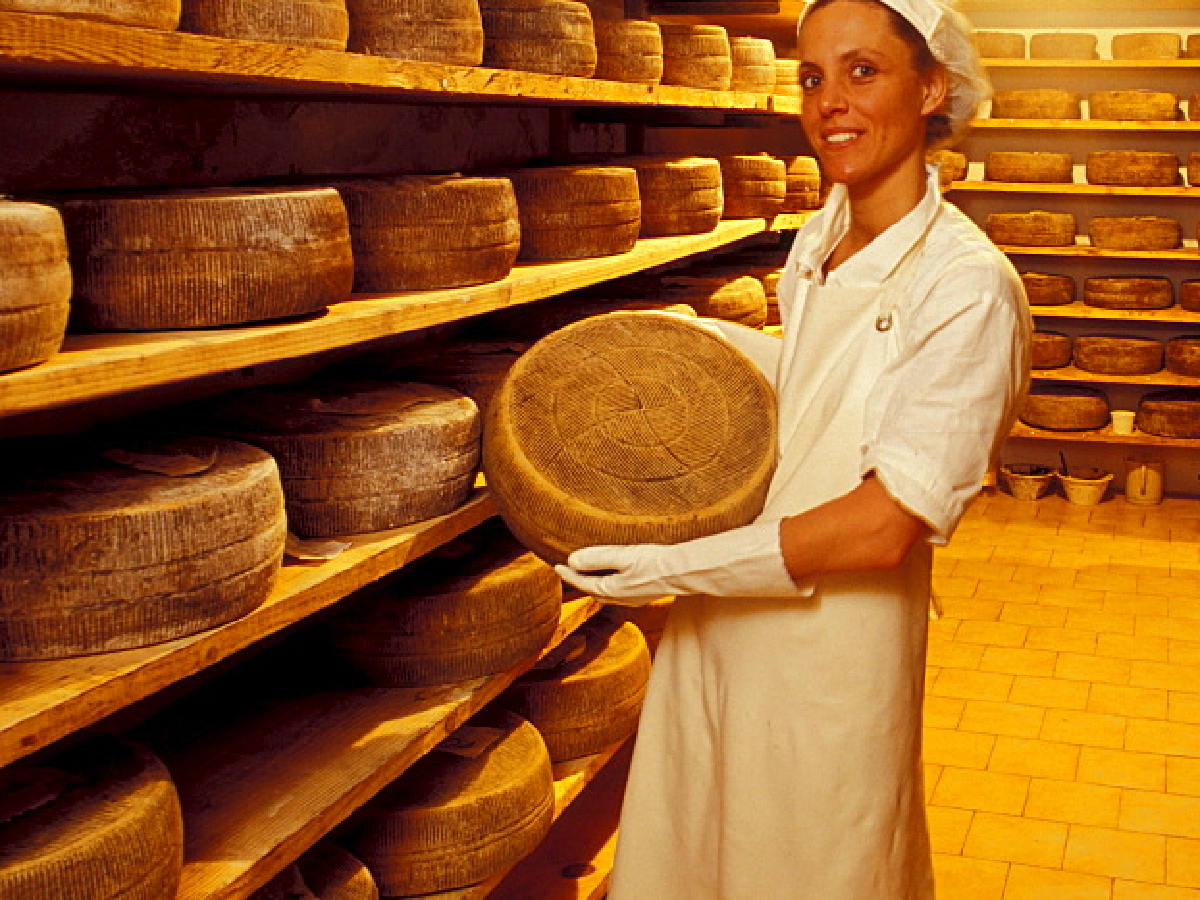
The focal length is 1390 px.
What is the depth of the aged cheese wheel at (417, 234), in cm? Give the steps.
Opposite edges: (350, 237), (521, 229)
Physical size ≈ 26.1 cm
Size in the image = √((521 - 350)² + (237 - 229)²) = 171 px
Distance = focal length · physical size / size in the image = 1390 · 26.1 / 171 = 212.2 cm
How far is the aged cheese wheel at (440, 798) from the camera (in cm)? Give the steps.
Opposite edges: (377, 885), (546, 747)
Physical size ≈ 35.0 cm
Size in the image = √((546 - 377)² + (885 - 747)²) = 218 px
Distance = focal length · physical size / size in the image = 1390 · 35.0 / 218 = 223.2 cm
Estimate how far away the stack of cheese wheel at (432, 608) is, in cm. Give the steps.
Opposite edges: (347, 666), (557, 577)
Physical size ≈ 36.6 cm
Size in the image = √((557 - 347)² + (666 - 577)²) = 228 px
Distance = focal length · physical size / size in the image = 1390 · 36.6 / 228 = 223.1 cm
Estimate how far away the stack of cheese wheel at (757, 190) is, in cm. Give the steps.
Opposite edges: (722, 186), (786, 186)
Physical size ≈ 16.9 cm
Size in the image = 786 - 722 = 64 px
Distance = focal length · physical size / size in the image = 1390 · 16.9 / 64 = 367.0 cm
